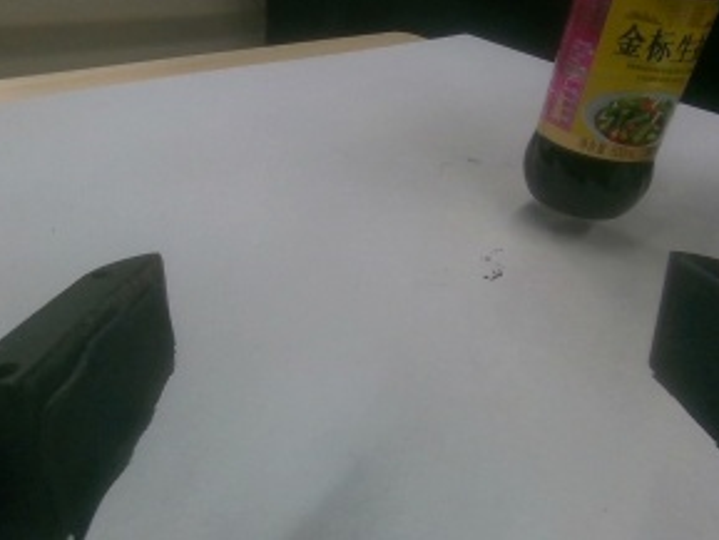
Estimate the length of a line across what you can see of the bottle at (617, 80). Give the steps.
Real span ≈ 5.8 cm
Edges: (555, 61), (676, 99)
Apparent span = sqrt((676 - 555)^2 + (99 - 61)^2) = 127 px
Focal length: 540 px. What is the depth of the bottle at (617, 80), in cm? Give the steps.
Depth = focal length * real span / apparent span = 540 * 5.8 / 127 = 24.7 cm
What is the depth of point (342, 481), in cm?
16.0
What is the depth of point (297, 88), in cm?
44.3
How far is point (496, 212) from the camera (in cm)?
31.0
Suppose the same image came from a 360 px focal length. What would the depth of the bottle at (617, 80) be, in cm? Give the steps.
Depth = focal length * real span / apparent span = 360 * 5.8 / 127 = 16.4 cm
